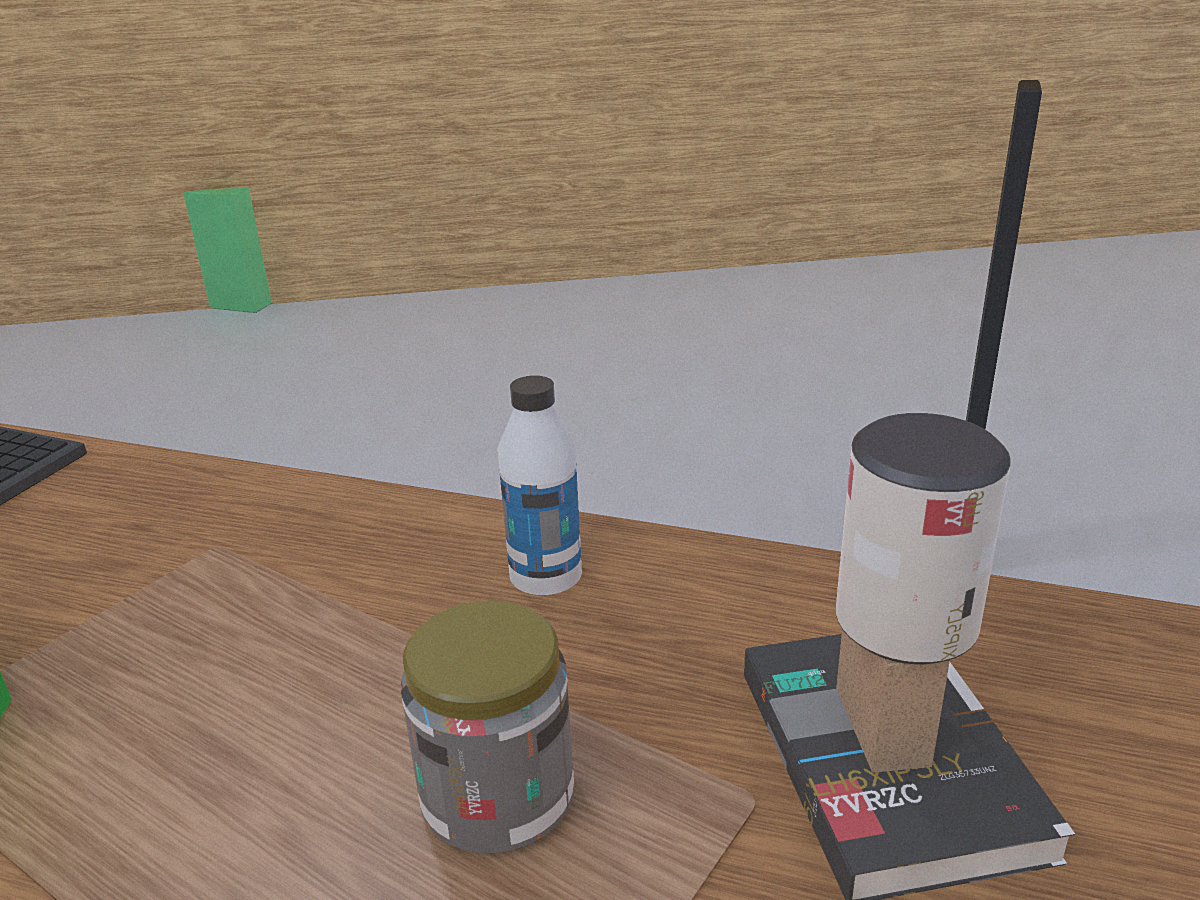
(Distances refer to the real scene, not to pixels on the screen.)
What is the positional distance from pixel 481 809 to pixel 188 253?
118.34 inches

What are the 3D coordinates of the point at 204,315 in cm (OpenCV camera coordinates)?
(-124.0, -42.2, 319.7)

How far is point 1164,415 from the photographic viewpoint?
239.7cm

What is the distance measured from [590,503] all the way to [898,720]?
161.5 cm

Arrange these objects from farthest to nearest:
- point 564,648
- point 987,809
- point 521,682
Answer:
1. point 564,648
2. point 987,809
3. point 521,682

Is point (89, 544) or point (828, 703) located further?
point (89, 544)

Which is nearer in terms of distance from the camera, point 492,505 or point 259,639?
point 259,639

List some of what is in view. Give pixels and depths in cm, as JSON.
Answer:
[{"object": "book", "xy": [907, 809], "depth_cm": 53.4}, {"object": "can", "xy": [920, 535], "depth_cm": 47.8}]

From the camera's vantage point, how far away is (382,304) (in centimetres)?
322.8

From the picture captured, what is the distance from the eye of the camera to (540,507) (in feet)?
2.325

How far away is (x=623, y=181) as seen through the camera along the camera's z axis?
10.611 ft

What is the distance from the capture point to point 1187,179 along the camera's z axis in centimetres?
349.9

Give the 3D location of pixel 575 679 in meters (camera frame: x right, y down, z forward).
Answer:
(-0.016, 0.150, 0.664)

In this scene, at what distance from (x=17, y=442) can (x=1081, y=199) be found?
3450mm

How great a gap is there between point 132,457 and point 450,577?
383 mm

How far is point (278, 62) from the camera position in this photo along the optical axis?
9.622ft

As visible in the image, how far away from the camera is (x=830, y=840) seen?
52.7 centimetres

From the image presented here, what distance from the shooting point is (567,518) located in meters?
0.723
